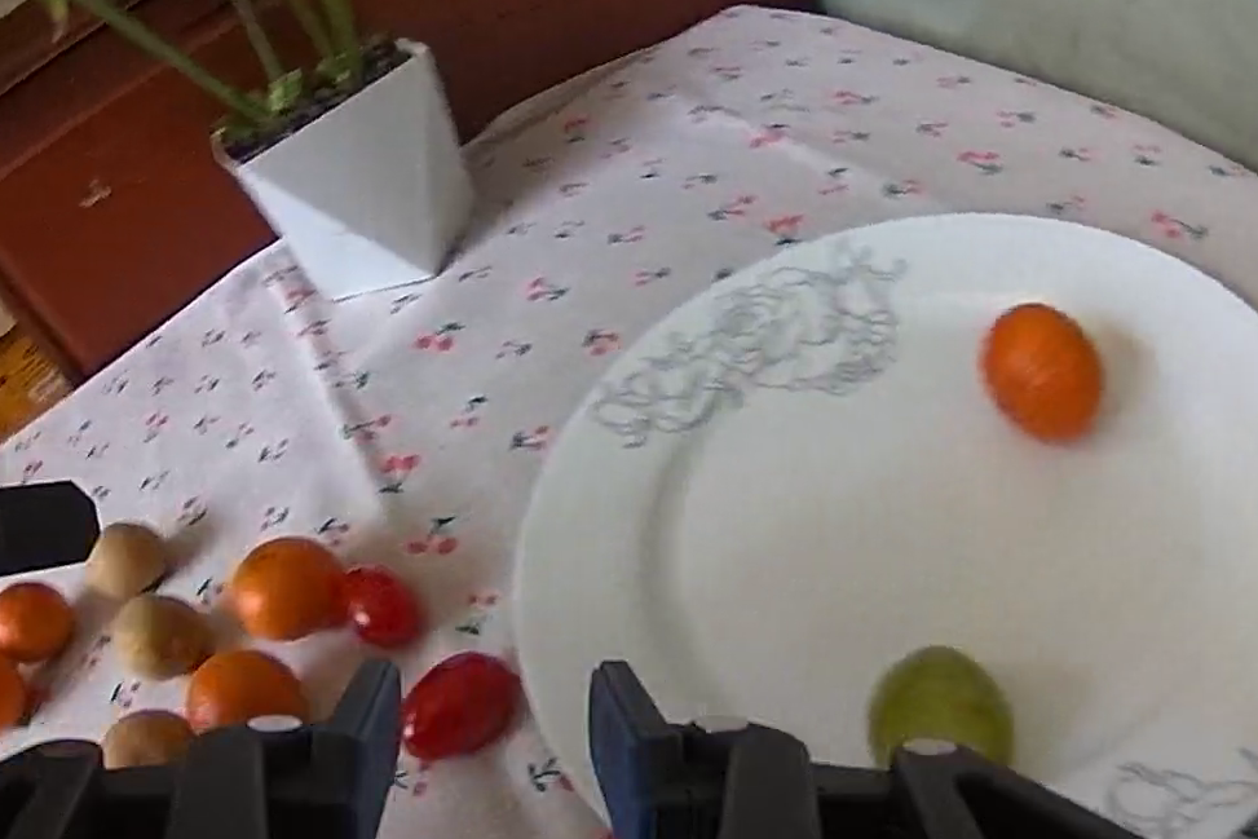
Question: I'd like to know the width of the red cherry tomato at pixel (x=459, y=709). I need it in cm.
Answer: 3.1 cm.

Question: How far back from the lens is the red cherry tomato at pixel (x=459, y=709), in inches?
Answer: 8.7 in.

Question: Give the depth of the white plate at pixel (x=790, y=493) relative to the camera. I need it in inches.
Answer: 9.1 in.

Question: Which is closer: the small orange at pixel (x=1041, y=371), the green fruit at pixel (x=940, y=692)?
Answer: The green fruit.

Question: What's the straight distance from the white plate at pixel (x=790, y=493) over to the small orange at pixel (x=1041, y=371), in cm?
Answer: 7.0 cm.

